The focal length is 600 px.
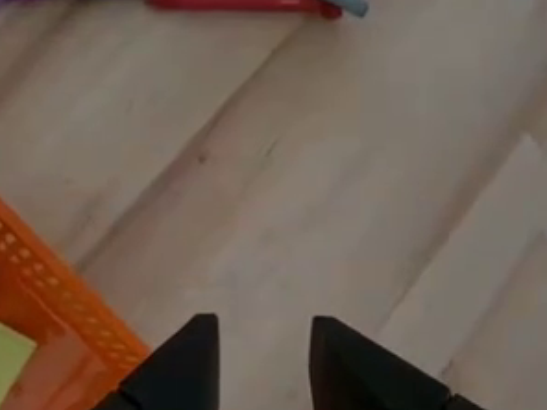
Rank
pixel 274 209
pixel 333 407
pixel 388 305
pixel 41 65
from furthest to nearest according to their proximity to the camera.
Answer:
pixel 388 305 > pixel 274 209 > pixel 41 65 > pixel 333 407

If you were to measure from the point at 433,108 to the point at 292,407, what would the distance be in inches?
6.97

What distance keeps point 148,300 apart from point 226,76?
0.366 feet

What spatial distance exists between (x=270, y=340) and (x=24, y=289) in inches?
4.64

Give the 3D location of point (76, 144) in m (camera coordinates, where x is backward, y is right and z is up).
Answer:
(-0.256, -0.086, 0.026)

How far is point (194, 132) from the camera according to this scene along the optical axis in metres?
0.28

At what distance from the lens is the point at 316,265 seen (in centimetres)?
30.3

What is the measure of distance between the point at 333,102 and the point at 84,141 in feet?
0.42

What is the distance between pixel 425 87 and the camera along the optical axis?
1.109ft

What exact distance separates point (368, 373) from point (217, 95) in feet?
0.73

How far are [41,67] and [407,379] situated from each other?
225 mm

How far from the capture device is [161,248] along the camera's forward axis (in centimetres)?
26.9

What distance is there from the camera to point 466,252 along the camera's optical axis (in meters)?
0.34

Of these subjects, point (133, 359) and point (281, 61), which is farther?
point (281, 61)

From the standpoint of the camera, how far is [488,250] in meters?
0.35

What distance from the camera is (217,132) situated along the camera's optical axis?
11.20 inches

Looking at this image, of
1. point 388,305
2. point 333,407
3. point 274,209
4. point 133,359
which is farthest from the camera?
point 388,305

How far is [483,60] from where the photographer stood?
356mm

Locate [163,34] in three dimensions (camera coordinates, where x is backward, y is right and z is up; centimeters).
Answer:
(-27.6, -5.1, 7.8)

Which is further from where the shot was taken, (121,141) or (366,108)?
(366,108)

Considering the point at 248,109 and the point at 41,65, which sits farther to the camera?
the point at 248,109

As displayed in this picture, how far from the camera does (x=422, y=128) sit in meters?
0.34

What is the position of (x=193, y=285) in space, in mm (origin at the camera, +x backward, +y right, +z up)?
(-274, -38, -37)
